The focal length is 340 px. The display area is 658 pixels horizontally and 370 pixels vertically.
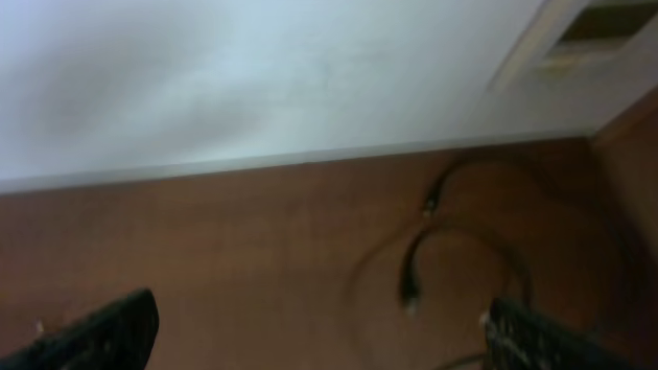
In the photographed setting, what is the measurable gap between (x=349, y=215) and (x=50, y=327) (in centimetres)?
37.3

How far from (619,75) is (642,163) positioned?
0.155m

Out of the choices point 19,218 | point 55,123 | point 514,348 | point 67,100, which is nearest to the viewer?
point 514,348

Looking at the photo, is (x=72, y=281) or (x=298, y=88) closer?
(x=298, y=88)

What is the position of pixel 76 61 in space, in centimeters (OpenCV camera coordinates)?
(-22.2, -10.9, 29.2)

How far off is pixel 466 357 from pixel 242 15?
0.421 metres

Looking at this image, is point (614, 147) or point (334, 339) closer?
point (334, 339)

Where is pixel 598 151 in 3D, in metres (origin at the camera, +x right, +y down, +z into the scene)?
(0.418, -0.053, 0.524)

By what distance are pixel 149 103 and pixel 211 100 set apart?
0.208ft

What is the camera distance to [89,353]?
0.221 ft

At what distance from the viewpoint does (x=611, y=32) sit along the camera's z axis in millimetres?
326

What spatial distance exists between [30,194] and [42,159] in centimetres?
6.9

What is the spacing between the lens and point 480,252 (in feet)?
1.452

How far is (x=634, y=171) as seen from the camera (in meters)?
0.483

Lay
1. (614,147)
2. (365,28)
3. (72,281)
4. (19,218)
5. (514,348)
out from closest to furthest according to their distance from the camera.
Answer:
1. (514,348)
2. (365,28)
3. (72,281)
4. (19,218)
5. (614,147)

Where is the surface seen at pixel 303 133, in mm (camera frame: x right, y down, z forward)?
(-33, -67, 436)

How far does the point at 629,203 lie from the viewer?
0.486 meters

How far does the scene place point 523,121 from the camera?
18.64 inches

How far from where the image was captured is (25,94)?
319 mm

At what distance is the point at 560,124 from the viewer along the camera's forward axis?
0.496m

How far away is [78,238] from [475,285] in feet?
1.656

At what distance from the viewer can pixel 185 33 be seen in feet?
0.926

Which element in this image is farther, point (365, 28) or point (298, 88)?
point (298, 88)
